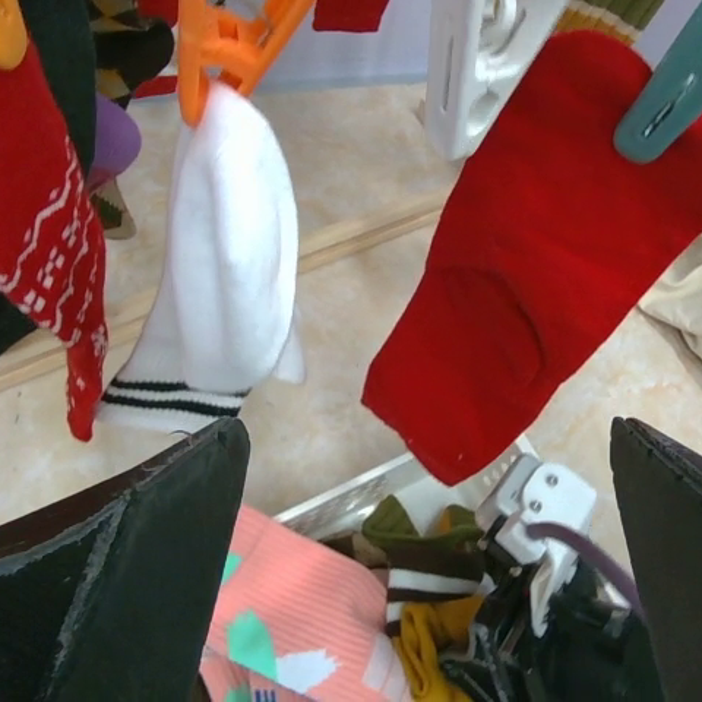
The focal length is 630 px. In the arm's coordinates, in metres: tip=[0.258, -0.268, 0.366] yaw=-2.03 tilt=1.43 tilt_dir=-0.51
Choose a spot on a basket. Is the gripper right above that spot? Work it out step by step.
Basket: at (332, 512)
Where the gripper would land: (292, 614)
Offset right in the image ~ 0.024 m
Offset up in the image ~ 0.073 m
Image right, in the arm's axes = (cos(yaw), sin(yaw)) = (cos(-2.03), sin(-2.03)) = (-0.443, -0.896)
Image up, in the arm's axes = (-sin(yaw), cos(yaw)) = (0.896, -0.443)
Move = offset right * image right + offset up * image up = 0.024 * (-0.443, -0.896) + 0.073 * (0.896, -0.443) = (0.055, -0.054) m
New position = tip + move = (0.258, -0.268) + (0.055, -0.054) = (0.313, -0.322) m
Distance to move = sqrt(0.055**2 + (-0.054)**2) = 0.077 m
Lined up (within 0.02 m)? 0.077 >= 0.02, so no
